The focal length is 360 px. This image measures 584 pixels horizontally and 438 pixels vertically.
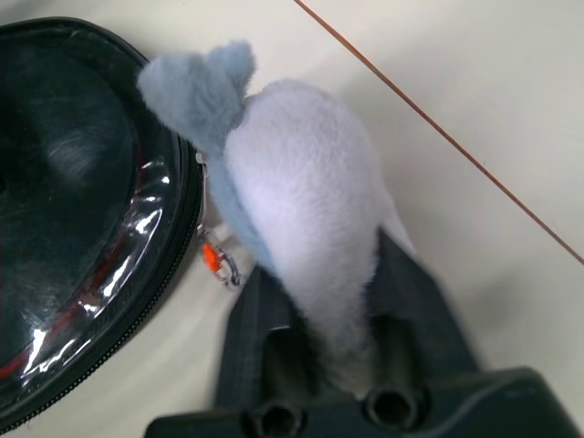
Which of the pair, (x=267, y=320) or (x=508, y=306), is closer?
(x=267, y=320)

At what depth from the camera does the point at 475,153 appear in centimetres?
14.6

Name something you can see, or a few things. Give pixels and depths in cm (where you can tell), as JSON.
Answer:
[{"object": "small metal ring", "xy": [219, 264]}, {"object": "grey-blue fluffy pom-pom", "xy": [293, 209], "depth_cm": 6.6}]

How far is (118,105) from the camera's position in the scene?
0.141 meters

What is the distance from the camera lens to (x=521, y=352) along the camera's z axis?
0.121 metres

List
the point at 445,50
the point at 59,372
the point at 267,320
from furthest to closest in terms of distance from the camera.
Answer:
1. the point at 445,50
2. the point at 59,372
3. the point at 267,320

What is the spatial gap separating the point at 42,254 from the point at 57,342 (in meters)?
0.031

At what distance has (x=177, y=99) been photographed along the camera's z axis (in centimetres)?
7.0

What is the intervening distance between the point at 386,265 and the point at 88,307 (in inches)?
3.98

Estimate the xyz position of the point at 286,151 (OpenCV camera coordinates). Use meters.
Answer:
(0.000, -0.013, 0.069)

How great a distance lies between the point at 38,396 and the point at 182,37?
0.148 metres

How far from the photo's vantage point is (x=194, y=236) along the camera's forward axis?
123 millimetres

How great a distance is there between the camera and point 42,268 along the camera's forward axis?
122mm

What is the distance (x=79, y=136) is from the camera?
13.8 cm

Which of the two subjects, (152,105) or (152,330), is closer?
(152,105)

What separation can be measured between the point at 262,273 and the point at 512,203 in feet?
0.376

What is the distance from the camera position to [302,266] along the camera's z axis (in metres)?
0.065

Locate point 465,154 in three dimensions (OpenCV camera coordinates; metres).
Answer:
(0.073, -0.026, 0.145)
